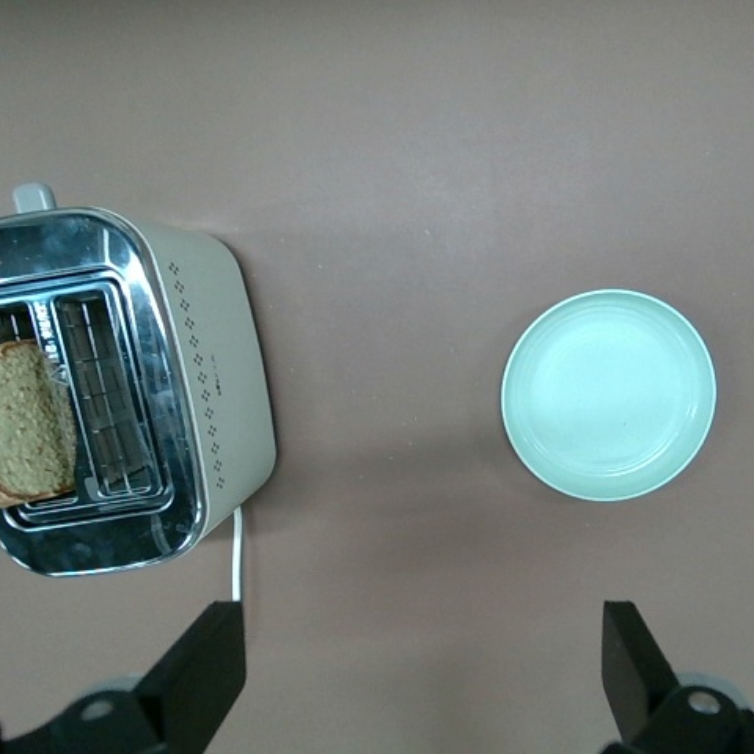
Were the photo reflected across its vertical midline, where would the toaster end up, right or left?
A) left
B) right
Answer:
B)
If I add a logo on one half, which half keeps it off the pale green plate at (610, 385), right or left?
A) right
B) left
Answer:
B)
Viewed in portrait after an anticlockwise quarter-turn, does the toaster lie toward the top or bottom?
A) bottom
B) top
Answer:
A)
